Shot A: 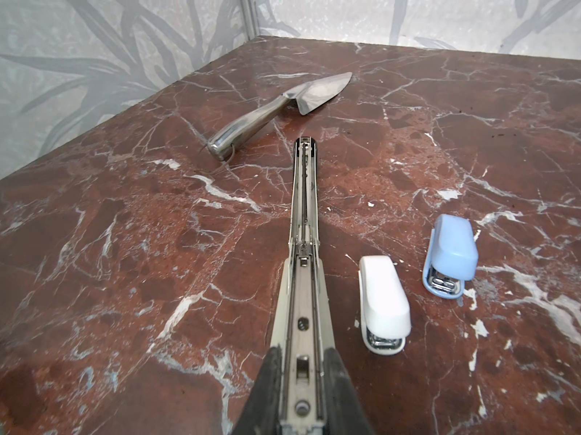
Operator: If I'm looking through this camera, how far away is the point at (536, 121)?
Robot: approx. 29.2 cm
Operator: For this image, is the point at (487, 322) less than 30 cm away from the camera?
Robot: yes
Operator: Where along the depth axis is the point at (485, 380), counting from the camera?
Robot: approx. 14.6 cm
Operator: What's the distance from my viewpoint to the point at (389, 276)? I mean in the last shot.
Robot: approx. 16.2 cm
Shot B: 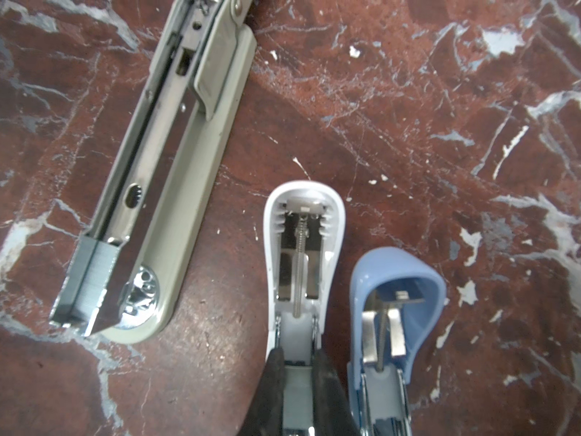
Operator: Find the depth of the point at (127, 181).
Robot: approx. 9.5 cm
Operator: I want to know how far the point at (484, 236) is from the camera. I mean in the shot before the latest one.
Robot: approx. 20.6 cm
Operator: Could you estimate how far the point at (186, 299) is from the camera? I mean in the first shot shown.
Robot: approx. 21.0 cm
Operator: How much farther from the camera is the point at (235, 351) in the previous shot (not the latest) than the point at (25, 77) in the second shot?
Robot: 4.6 cm
